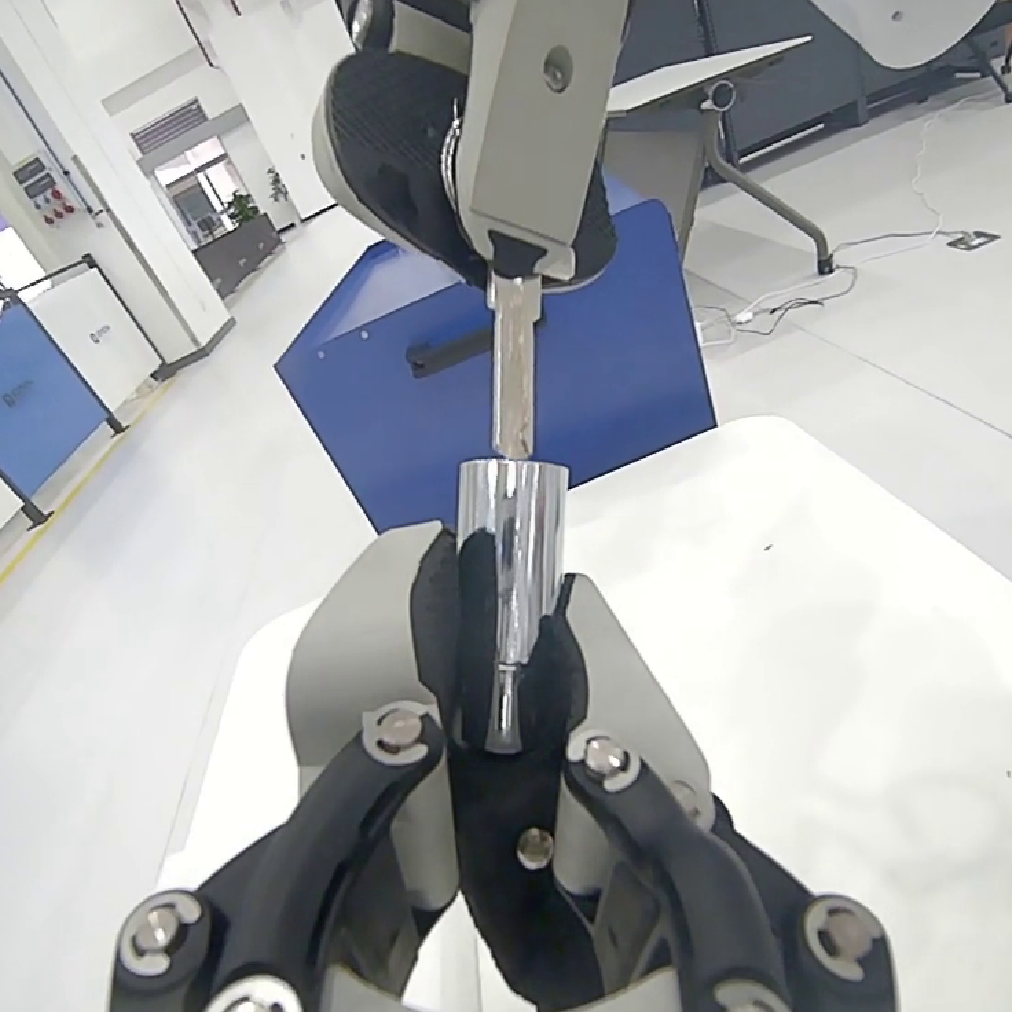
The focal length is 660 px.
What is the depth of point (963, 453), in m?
1.40
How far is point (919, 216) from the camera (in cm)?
240.9
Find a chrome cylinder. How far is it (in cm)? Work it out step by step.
Location: (513, 503)
Opposite edges: (499, 753), (515, 461)
Apparent size = √((515 − 499)² + (753 − 461)²) = 292 px
Real size ≈ 4.9 cm
Distance from the camera = focal length × real size ÷ apparent size = 660 × 4.9 ÷ 292 = 11.1 cm
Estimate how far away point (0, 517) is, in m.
3.63
